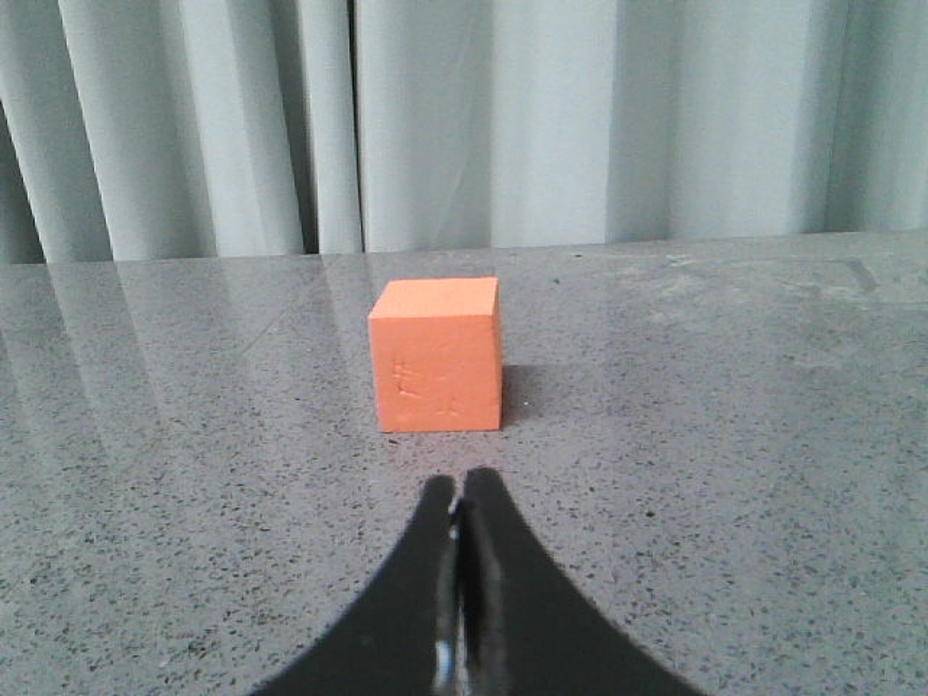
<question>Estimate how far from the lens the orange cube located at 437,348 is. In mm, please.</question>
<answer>336</answer>
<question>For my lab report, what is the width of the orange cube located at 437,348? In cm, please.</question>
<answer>6.1</answer>
